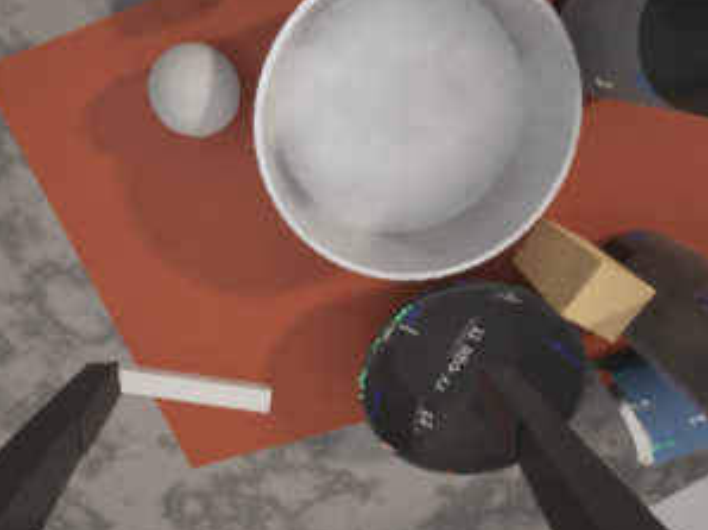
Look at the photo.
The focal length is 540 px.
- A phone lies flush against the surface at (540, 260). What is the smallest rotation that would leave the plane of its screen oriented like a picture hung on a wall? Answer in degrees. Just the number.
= 0
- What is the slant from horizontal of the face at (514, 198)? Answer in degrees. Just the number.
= 88
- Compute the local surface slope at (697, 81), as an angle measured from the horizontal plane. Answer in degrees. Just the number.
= 58
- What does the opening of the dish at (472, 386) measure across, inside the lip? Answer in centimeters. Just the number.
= 11
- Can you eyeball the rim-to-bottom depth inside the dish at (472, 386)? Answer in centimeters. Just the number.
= 4
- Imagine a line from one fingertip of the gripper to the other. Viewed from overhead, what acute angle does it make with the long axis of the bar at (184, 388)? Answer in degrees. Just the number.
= 8
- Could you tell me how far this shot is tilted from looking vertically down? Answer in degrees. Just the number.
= 22
